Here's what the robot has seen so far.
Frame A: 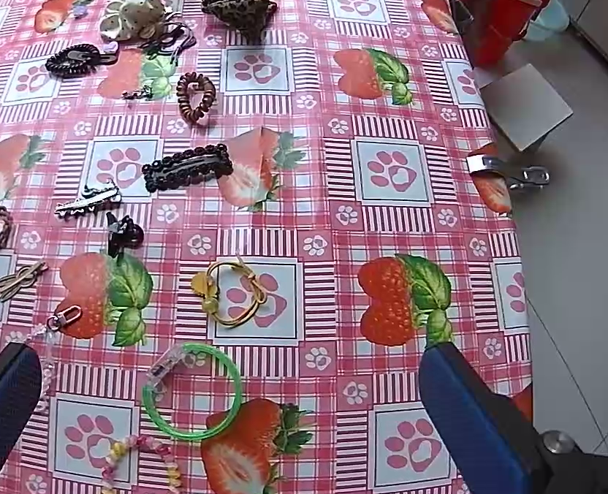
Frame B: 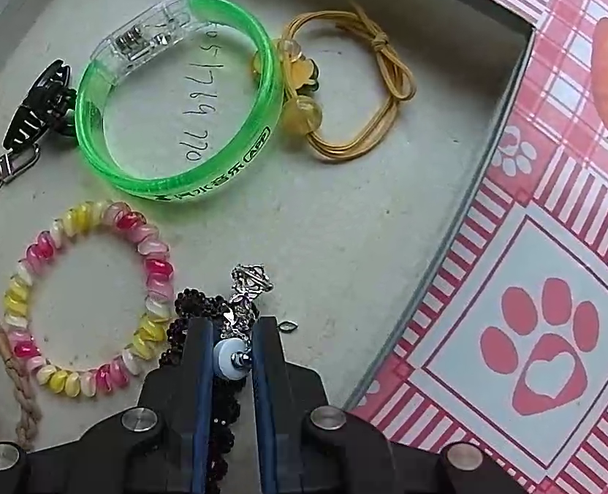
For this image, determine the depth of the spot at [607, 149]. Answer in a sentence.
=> The z-distance from the camera to the spot at [607, 149] is 5.6 inches.
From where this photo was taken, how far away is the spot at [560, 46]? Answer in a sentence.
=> The spot at [560, 46] sits 5.8 inches from the camera.
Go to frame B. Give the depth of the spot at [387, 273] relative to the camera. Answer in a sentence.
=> The range from the camera to the spot at [387, 273] is 5.6 inches.
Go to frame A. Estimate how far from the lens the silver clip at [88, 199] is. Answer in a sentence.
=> The depth of the silver clip at [88, 199] is 14.5 inches.
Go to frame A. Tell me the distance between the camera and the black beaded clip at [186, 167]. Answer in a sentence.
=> Relative to the camera, the black beaded clip at [186, 167] sits at a depth of 15.3 inches.
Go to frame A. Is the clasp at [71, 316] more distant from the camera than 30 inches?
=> No
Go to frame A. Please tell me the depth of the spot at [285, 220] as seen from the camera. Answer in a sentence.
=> Relative to the camera, the spot at [285, 220] sits at a depth of 15.3 inches.
